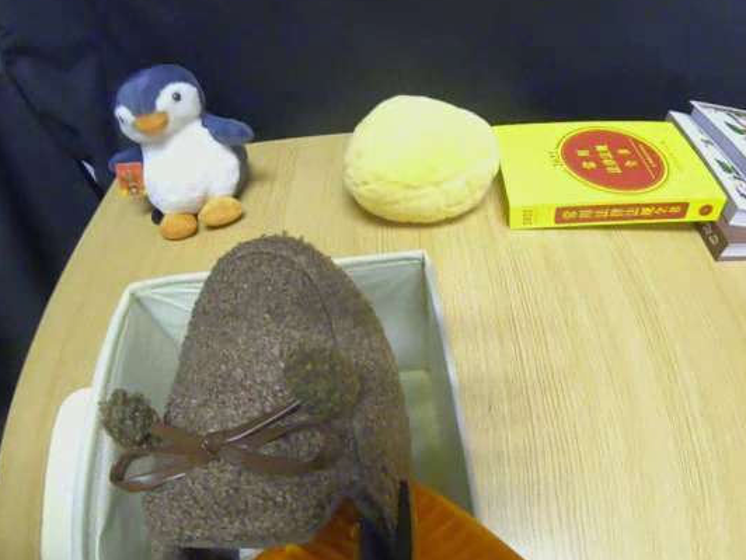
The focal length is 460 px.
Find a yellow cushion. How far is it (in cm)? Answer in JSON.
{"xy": [418, 157], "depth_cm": 42.1}
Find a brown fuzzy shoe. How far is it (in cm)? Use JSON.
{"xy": [262, 393], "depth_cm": 12.5}
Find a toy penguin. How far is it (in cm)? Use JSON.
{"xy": [175, 149], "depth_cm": 44.4}
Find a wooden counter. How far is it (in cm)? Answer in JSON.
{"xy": [670, 393], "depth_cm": 35.1}
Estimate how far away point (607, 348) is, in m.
0.389
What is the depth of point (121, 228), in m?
0.539
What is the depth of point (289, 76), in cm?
63.1
